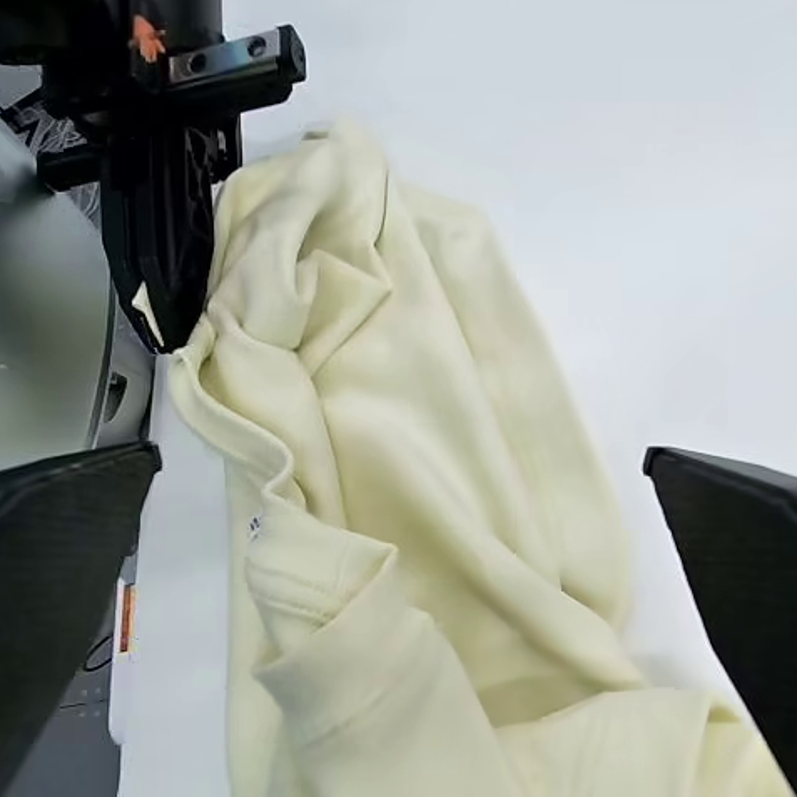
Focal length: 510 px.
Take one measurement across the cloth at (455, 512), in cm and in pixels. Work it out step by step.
Physical size ≈ 13.3 cm
Edge pixels: (231, 633), (587, 442)
Size in pixels = √((587 - 231)² + (633 - 442)²) = 404 px
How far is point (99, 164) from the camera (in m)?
0.181
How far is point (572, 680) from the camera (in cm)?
13.0
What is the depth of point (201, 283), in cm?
17.7
